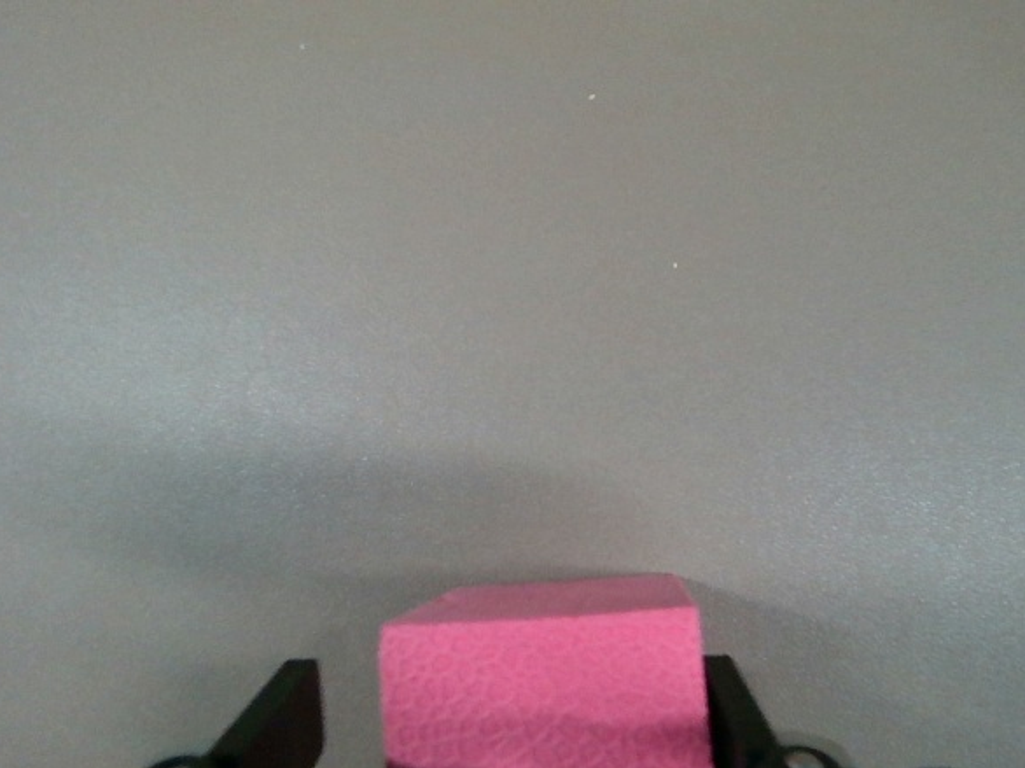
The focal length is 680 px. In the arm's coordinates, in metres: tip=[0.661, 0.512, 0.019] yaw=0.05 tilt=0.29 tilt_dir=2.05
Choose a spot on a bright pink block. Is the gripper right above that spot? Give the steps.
Bright pink block: pixel (543, 700)
Going straight down, the gripper lands at: (510, 669)
Gap right in the image ≈ 0.014 m
Gap up in the image ≈ 0.002 m
Image right, in the arm's axes = (cos(yaw), sin(yaw)) = (cos(0.05), sin(0.05)) = (0.999, 0.050)
Image up, in the arm's axes = (-sin(yaw), cos(yaw)) = (-0.050, 0.999)
Move = gap right * image right + gap up * image up = 0.014 * (0.999, 0.050) + 0.002 * (-0.050, 0.999) = (0.014, 0.003) m
New position = tip + move = (0.661, 0.512) + (0.014, 0.003) = (0.675, 0.515) m
Distance to move = sqrt(0.014^2 + 0.003^2) = 0.014 m
Lined up (within 0.02 m)? 0.014 < 0.02, so yes
